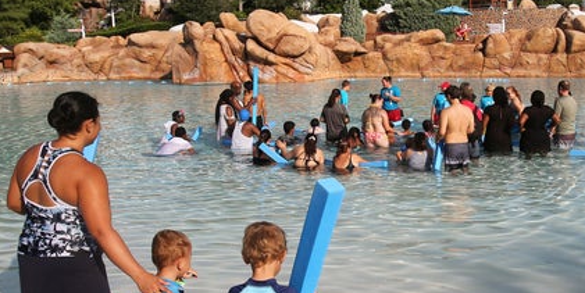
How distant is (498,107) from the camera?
12.1m

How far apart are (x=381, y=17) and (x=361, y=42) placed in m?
7.13

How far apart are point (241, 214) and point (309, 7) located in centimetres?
4811

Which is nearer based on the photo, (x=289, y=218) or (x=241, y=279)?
(x=241, y=279)

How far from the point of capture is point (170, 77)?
34.7 metres

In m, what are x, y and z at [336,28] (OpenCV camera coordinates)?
(2.58, -6.80, 41.77)

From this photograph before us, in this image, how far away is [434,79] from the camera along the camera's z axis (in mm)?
33914

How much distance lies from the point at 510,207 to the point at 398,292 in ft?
10.5

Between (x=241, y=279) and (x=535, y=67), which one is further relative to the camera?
(x=535, y=67)

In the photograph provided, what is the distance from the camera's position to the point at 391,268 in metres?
5.96

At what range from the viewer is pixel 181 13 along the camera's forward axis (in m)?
47.5

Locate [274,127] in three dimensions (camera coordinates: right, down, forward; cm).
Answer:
(-41, -44, 1656)

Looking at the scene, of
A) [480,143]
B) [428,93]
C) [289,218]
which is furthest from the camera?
[428,93]

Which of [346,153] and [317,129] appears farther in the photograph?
[317,129]

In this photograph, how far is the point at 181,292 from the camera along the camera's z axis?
3255mm

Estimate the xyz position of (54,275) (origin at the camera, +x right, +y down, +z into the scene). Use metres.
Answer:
(-1.00, 0.55, 3.08)

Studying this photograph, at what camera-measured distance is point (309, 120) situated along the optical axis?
18.0 meters

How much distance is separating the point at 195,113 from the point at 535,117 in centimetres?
1016

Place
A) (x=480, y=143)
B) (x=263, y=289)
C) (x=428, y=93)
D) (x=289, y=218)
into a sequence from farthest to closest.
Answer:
(x=428, y=93) → (x=480, y=143) → (x=289, y=218) → (x=263, y=289)

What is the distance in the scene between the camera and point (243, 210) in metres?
8.27

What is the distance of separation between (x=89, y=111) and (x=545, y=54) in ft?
116

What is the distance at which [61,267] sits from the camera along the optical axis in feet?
10.1

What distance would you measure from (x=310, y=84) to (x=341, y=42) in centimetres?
647
